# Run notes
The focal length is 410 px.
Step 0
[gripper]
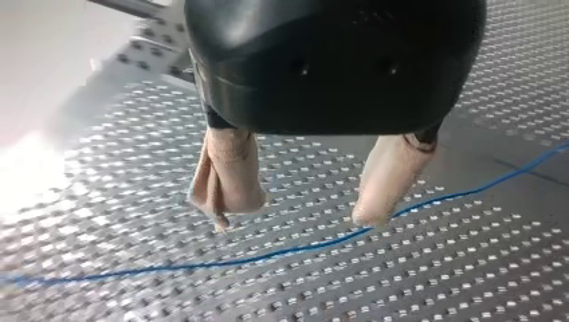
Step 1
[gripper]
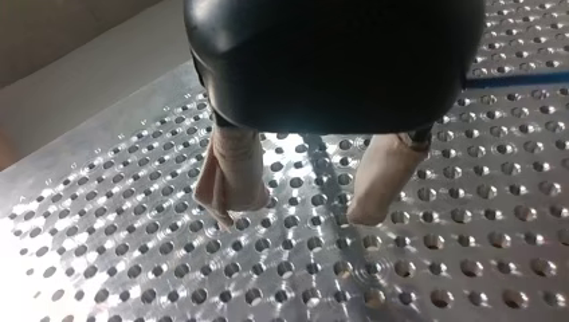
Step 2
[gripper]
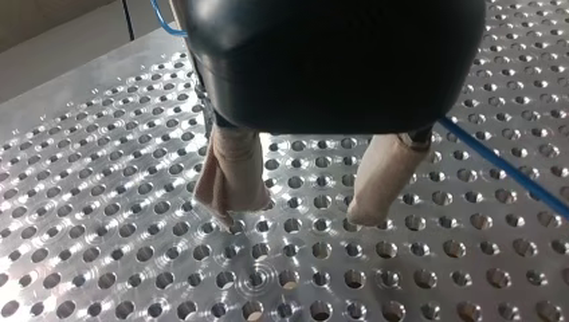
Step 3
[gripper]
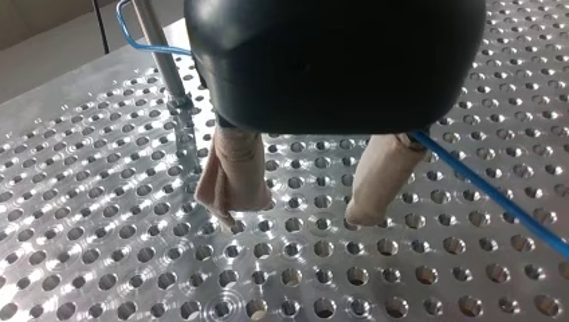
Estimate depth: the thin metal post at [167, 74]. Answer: ~266mm
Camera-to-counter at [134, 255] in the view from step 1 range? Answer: ~231mm
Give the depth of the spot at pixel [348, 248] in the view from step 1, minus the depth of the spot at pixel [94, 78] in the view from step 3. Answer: -121mm
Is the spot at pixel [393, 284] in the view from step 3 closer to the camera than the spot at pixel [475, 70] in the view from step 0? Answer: Yep
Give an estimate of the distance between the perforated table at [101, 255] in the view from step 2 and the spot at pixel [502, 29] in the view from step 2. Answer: ~294mm
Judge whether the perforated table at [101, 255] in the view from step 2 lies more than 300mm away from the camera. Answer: Nope
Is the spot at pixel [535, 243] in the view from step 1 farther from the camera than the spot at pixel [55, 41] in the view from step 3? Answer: Nope
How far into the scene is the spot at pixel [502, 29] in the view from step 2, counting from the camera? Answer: ~287mm
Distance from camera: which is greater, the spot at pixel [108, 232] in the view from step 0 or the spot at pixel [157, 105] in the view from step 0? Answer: The spot at pixel [157, 105] in the view from step 0
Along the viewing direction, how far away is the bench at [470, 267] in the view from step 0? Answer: ~384mm
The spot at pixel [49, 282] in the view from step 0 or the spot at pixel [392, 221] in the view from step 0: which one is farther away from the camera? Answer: The spot at pixel [392, 221] in the view from step 0
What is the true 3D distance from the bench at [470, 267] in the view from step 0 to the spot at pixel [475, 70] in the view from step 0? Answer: ~302mm
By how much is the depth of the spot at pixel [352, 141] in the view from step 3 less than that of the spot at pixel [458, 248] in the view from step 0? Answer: 162mm
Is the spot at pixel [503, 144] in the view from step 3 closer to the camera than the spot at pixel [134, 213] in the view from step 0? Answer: Yep
